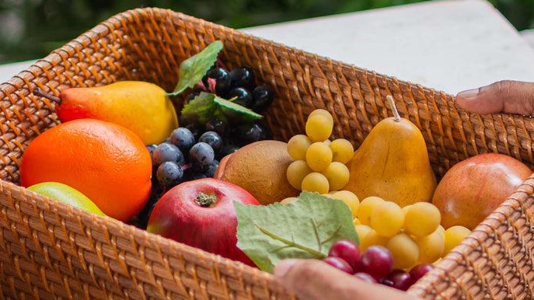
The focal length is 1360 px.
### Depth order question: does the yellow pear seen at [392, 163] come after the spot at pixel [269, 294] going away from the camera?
yes

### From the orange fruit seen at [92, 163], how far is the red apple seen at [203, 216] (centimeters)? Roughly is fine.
8 centimeters

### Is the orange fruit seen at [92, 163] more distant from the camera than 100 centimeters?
no

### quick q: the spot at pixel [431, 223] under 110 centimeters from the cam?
yes

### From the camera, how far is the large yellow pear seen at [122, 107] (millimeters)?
863 millimeters

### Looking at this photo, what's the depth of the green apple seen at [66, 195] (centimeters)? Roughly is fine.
77 centimeters

